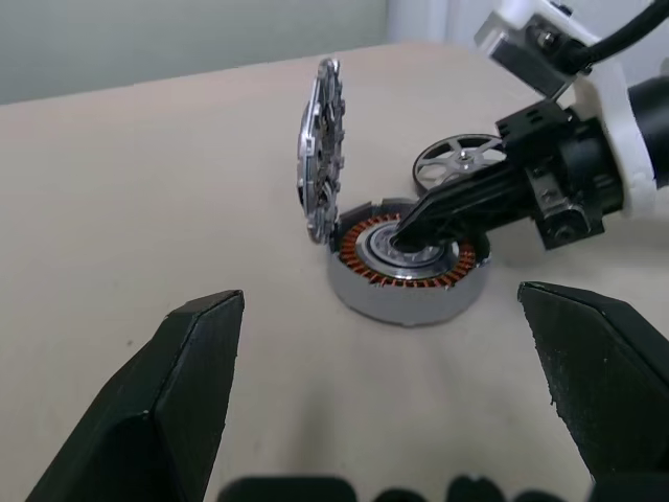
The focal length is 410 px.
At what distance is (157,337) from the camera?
0.240 feet

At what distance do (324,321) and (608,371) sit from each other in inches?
5.88

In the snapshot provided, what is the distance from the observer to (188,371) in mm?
68

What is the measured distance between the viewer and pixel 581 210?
167 mm

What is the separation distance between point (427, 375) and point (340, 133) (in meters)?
0.115

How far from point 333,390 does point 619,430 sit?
12.2 cm

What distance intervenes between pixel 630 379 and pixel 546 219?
118 millimetres

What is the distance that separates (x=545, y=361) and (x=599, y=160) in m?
0.108

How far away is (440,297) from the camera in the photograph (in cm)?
20.0

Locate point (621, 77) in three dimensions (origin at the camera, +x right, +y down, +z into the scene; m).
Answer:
(0.106, -0.066, 0.151)

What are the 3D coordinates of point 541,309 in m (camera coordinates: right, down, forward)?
(0.048, 0.013, 0.095)

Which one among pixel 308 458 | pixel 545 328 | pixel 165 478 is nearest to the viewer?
pixel 165 478

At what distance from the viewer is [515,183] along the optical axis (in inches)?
7.20

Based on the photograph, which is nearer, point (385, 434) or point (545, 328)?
point (545, 328)

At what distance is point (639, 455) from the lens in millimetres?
64

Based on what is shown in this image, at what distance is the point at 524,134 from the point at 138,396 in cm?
16.8

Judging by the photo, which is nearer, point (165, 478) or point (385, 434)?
point (165, 478)

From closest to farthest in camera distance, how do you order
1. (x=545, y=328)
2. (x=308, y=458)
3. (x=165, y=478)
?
(x=165, y=478) → (x=545, y=328) → (x=308, y=458)

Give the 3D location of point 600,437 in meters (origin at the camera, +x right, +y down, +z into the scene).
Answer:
(0.048, 0.033, 0.073)

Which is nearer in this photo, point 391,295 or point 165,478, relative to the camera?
point 165,478

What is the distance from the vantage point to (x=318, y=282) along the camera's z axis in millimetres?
232

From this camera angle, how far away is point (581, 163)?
162 millimetres

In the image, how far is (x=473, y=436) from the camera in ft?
0.520
